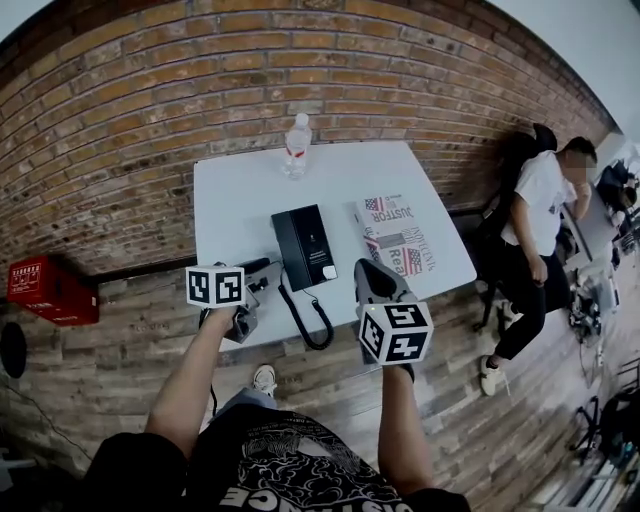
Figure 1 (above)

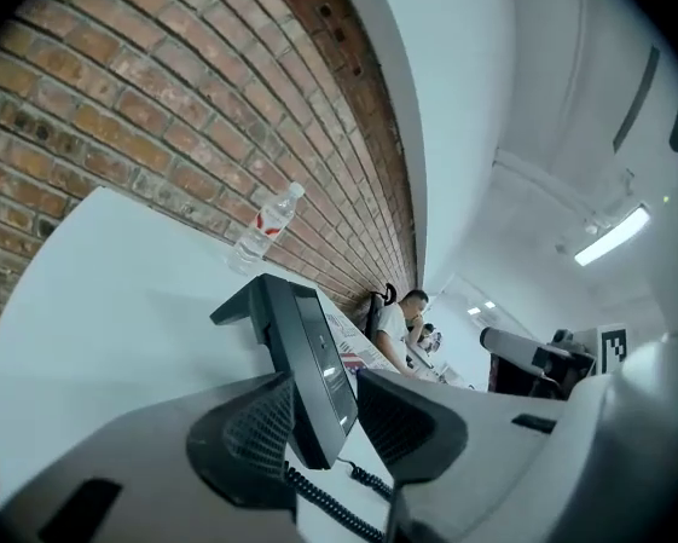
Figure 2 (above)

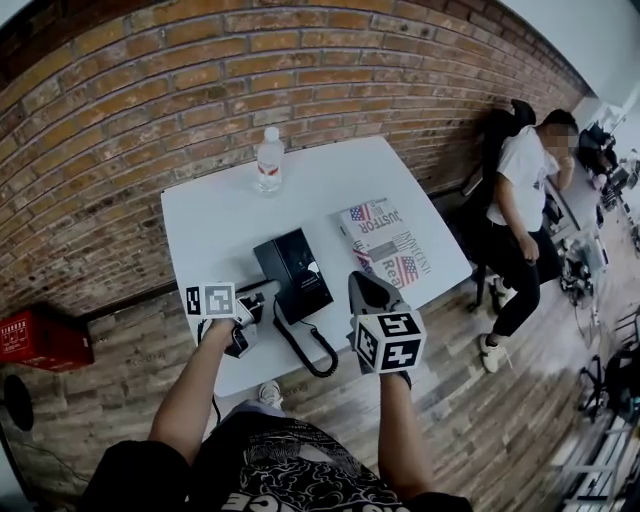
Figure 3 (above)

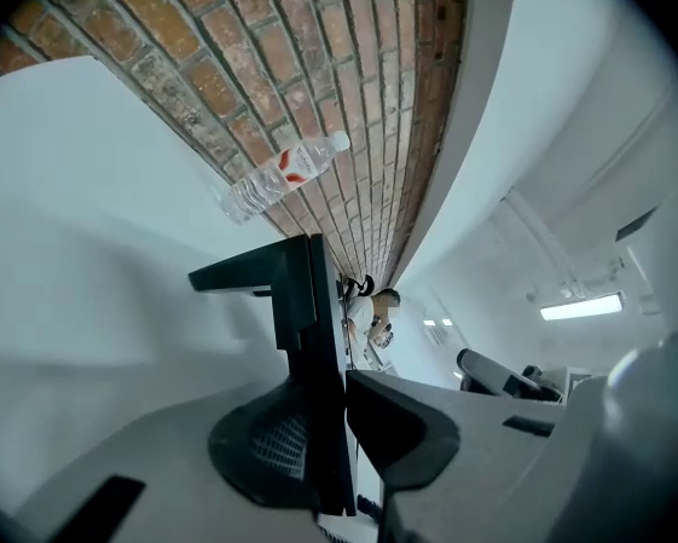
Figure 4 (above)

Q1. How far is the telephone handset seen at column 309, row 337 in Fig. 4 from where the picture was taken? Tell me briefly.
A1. Approximately 104 millimeters.

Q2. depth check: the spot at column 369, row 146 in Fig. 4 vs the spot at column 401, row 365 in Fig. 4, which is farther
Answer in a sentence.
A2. The more distant is the spot at column 401, row 365 in Fig. 4.

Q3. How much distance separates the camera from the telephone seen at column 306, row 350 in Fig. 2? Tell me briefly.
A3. Estimated at 175 millimeters.

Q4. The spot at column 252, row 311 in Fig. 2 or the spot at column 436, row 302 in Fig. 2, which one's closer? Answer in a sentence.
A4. The spot at column 252, row 311 in Fig. 2 sits closer.

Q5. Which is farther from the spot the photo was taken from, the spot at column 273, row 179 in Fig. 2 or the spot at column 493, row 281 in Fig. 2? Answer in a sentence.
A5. My answer is the spot at column 493, row 281 in Fig. 2.

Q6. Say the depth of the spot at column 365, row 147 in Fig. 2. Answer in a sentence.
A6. It's about 596 millimeters away.

